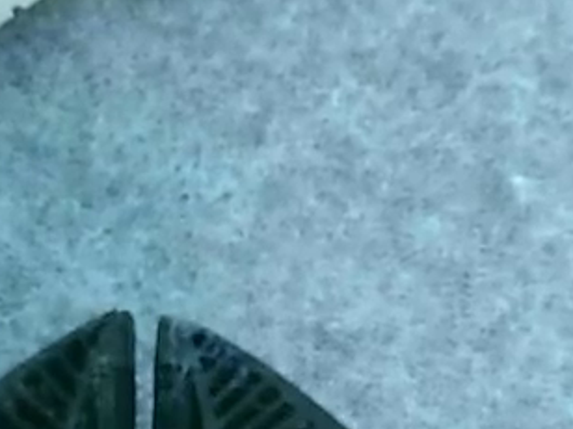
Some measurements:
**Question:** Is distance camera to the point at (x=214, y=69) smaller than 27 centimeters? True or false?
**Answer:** true

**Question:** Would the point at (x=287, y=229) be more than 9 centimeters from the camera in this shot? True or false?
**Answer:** true

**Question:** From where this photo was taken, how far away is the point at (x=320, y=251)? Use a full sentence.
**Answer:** In this image, the depth of the point at (x=320, y=251) is roughly 13.3 centimeters.

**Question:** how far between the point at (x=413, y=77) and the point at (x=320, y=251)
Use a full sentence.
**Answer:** Going straight from the point at (x=413, y=77) to the point at (x=320, y=251) covers 3.1 centimeters.

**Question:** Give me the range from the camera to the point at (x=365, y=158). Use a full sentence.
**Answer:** From the lens, the point at (x=365, y=158) is about 13.3 centimeters away.

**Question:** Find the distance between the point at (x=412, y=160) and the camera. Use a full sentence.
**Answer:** The camera is separated from the point at (x=412, y=160) by 13.4 centimeters.

